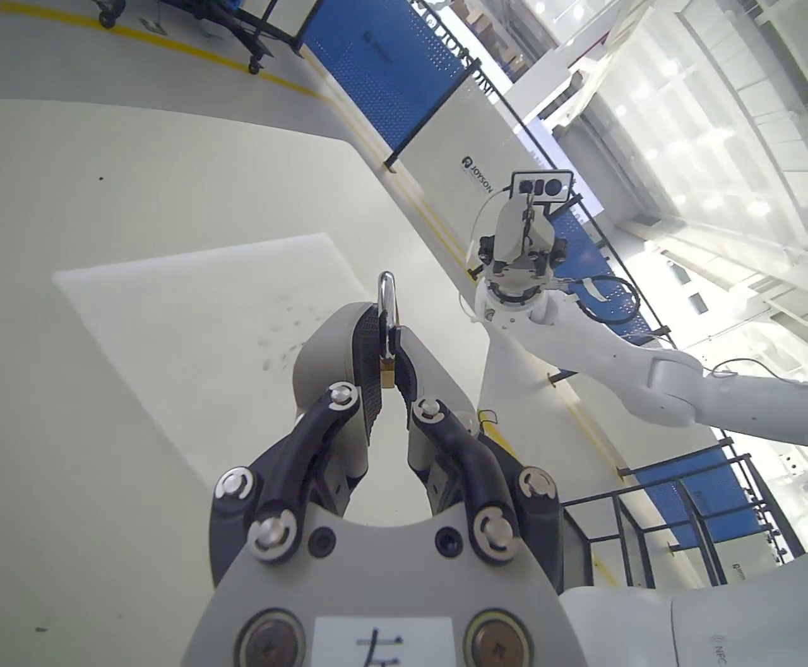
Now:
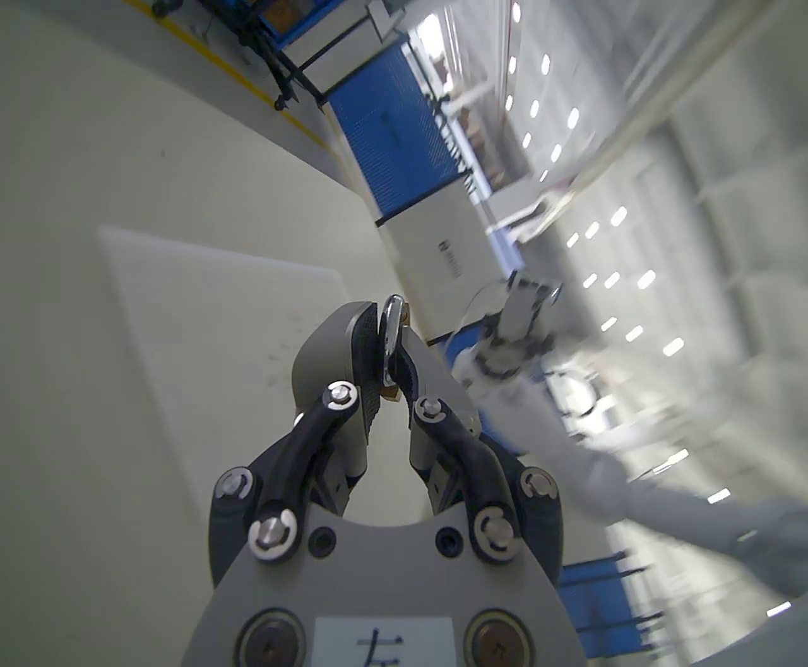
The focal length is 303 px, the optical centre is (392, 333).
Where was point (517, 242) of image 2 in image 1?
[556, 131]
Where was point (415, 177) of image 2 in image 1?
[417, 93]
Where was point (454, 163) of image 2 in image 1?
[460, 62]
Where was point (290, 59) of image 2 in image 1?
[250, 12]
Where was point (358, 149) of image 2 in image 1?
[349, 83]
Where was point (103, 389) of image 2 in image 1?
[98, 416]
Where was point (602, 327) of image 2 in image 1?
[676, 203]
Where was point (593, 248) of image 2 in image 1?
[649, 111]
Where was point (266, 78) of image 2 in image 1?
[233, 43]
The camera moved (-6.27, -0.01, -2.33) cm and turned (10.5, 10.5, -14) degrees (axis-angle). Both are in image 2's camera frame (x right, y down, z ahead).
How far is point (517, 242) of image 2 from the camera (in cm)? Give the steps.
Same point in image 1: (556, 131)
Lens distortion: too large to triangulate
Depth ≈ 727.3 cm
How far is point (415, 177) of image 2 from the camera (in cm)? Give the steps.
Same point in image 1: (417, 93)
Lens distortion: small
Corrected for the turn = (417, 93) rotated by (-10.5, -10.5, 14) degrees = (406, 180)
Shift in x = 406 − 415 = -9 px, too small to triangulate
Depth ≈ 279.3 cm
